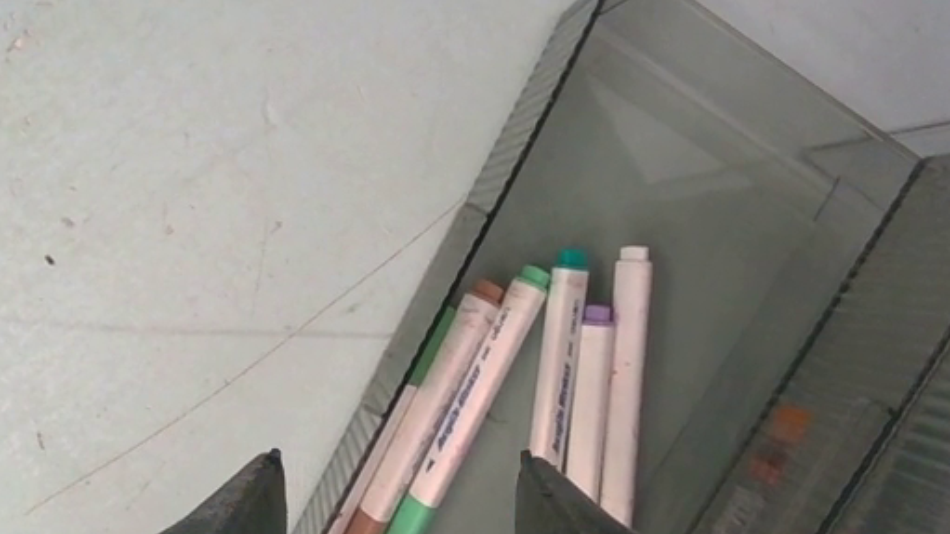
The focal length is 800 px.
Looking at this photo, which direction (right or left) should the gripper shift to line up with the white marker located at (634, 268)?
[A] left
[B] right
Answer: B
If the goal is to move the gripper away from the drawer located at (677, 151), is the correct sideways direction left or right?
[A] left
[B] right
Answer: A
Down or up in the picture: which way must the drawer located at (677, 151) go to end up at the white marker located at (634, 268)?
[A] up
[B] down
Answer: B
